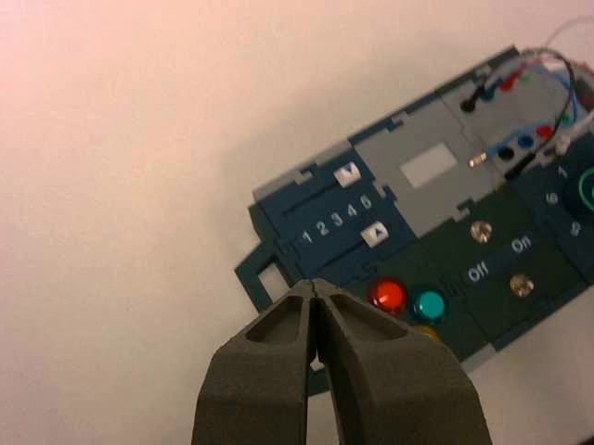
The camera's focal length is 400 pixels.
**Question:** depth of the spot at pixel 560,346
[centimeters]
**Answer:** About 40.9 centimetres.

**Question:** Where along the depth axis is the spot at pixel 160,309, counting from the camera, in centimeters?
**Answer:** About 40.6 centimetres.

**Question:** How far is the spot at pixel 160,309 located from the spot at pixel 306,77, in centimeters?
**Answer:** About 31.2 centimetres.

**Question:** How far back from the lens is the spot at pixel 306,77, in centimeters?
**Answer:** About 48.1 centimetres.

